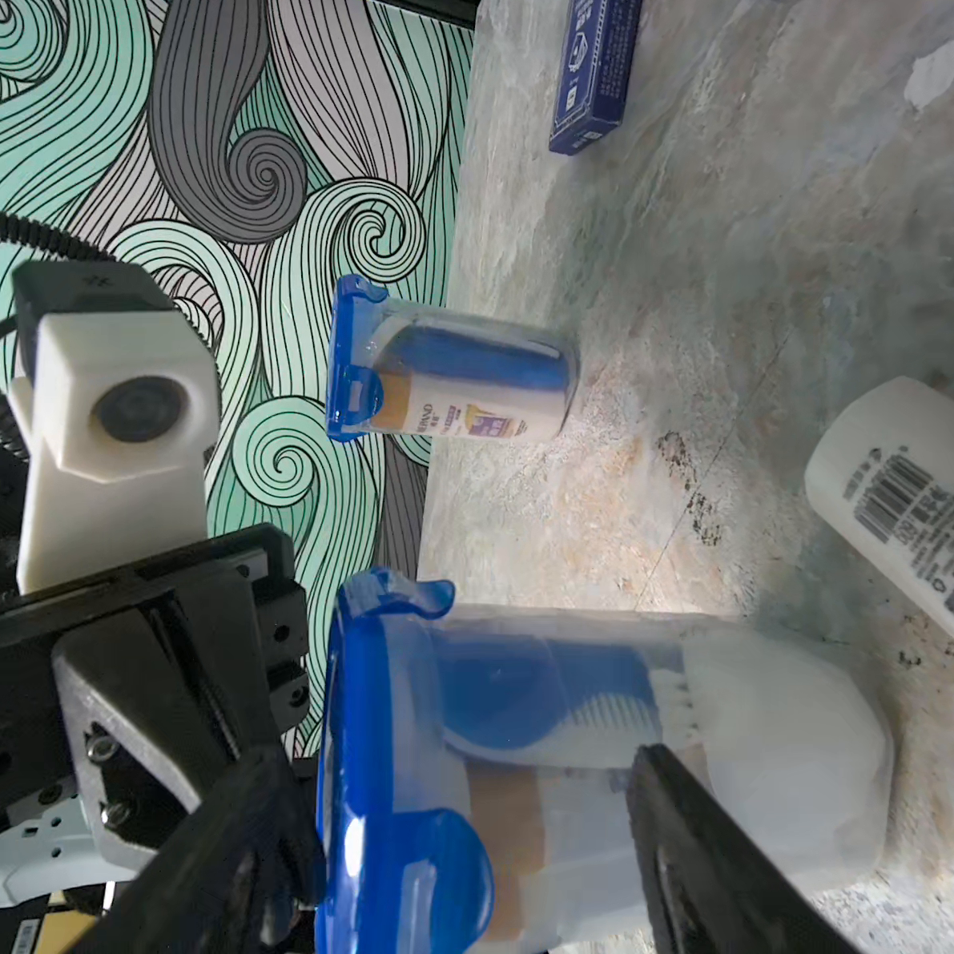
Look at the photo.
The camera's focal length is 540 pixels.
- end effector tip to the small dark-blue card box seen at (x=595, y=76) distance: 33.5 cm
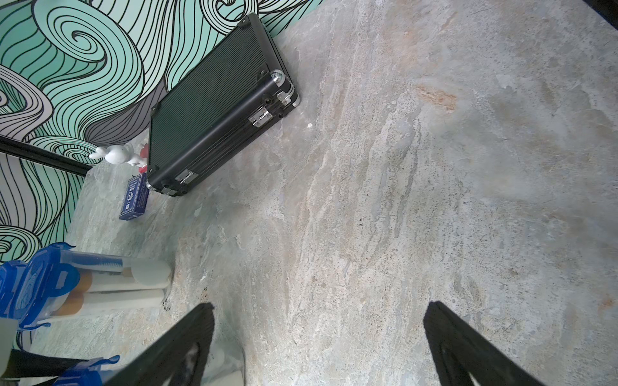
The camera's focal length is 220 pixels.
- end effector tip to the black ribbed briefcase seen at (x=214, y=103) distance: 36.4 cm
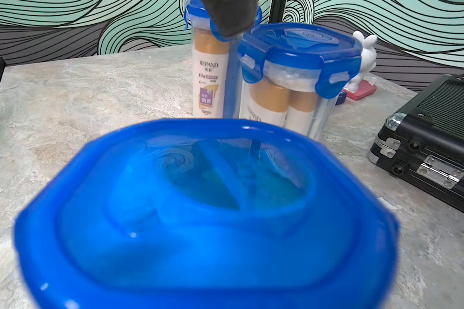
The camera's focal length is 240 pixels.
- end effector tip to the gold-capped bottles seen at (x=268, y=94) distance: 14.8 cm
